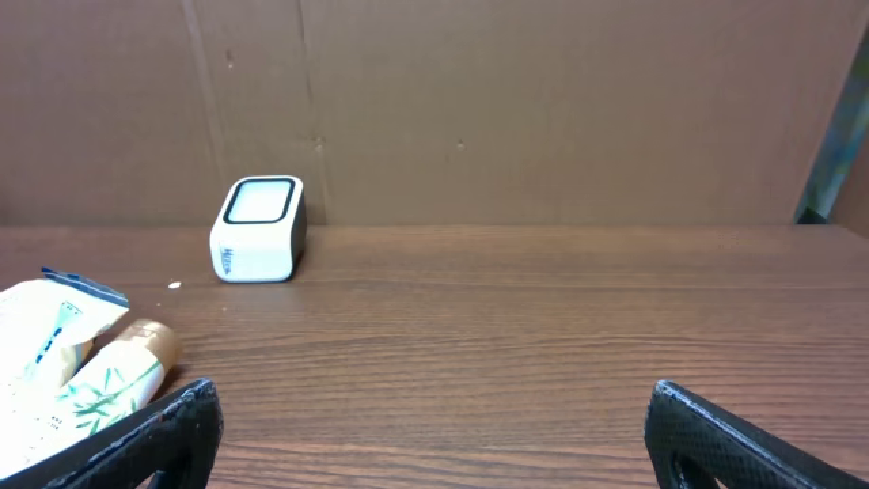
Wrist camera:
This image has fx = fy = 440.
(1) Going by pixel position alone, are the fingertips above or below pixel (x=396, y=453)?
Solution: above
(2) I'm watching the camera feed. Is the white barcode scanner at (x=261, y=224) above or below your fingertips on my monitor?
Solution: above
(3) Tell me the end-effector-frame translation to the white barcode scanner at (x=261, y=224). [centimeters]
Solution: left: 19.2 centimeters / down: 11.5 centimeters / forward: 38.2 centimeters
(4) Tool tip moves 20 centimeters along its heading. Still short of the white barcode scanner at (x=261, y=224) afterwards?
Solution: yes
